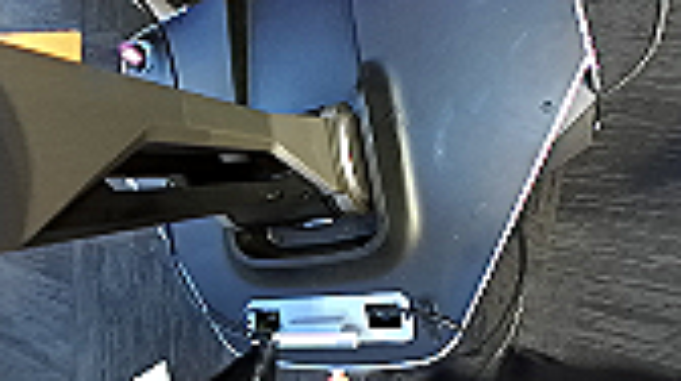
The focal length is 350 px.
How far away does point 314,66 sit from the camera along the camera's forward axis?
0.50 m

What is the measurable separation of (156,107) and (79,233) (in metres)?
0.07

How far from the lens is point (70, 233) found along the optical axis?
149 millimetres

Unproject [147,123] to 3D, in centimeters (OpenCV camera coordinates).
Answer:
(-9.3, -3.6, 18.0)

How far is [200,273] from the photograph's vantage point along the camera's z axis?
0.53 meters

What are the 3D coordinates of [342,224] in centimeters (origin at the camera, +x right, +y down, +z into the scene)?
(1.6, 4.1, 46.5)

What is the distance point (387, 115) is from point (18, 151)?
0.36 meters

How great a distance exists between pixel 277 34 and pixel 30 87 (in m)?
0.45

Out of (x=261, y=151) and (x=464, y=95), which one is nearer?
(x=261, y=151)

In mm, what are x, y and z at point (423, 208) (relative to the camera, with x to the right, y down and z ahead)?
(106, 17, 406)

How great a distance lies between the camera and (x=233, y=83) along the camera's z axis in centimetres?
52.3

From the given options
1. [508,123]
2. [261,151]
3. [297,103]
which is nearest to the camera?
[261,151]

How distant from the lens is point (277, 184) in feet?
0.98

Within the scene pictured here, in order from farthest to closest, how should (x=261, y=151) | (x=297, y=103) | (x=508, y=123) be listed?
(x=297, y=103) → (x=508, y=123) → (x=261, y=151)

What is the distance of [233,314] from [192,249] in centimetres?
11.7

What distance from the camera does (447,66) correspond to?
402 millimetres

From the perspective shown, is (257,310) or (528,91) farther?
(257,310)

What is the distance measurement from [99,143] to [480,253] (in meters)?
0.36

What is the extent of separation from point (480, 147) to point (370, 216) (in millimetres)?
151

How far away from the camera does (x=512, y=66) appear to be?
376 mm

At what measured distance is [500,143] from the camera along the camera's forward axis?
37.8cm

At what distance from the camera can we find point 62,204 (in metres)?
0.14
